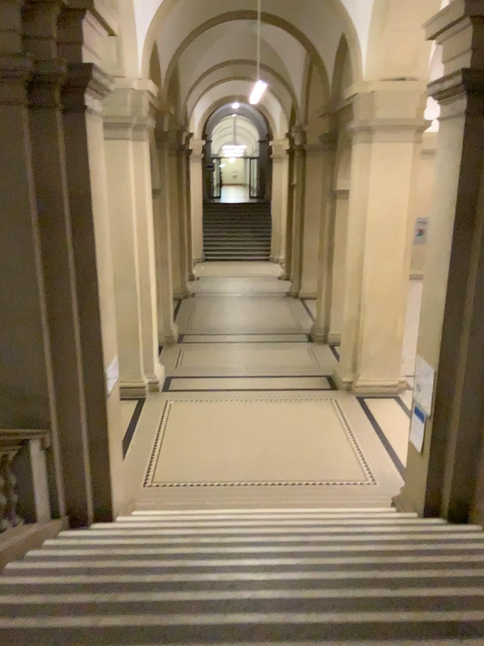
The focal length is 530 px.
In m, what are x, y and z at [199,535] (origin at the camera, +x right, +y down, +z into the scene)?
(-0.31, 1.60, 3.90)

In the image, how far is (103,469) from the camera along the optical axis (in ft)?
15.7

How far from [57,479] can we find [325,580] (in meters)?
2.52

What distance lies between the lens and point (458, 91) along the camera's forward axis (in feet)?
13.7

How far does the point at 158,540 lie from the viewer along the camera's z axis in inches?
147

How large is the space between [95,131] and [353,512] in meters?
3.87

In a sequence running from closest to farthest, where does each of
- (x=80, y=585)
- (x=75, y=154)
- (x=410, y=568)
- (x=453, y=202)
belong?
(x=80, y=585), (x=410, y=568), (x=75, y=154), (x=453, y=202)

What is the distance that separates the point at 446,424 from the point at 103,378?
3.05 m

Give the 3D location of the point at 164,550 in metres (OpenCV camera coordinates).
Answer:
(-0.51, 1.53, 3.49)

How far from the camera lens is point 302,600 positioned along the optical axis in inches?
98.6

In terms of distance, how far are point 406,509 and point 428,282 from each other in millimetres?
2051

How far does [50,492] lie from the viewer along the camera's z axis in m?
4.35

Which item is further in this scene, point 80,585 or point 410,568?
point 410,568

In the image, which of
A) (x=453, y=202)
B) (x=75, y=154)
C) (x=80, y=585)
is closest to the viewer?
(x=80, y=585)

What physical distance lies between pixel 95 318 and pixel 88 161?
4.14 feet

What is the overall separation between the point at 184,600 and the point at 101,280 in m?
2.68

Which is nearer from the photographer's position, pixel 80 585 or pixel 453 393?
pixel 80 585

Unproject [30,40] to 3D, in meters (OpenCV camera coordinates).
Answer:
(-1.47, -1.92, 3.71)

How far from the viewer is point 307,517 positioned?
14.8 feet

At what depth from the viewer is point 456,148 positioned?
14.1ft

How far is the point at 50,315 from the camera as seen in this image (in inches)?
167

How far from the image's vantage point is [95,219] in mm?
4332
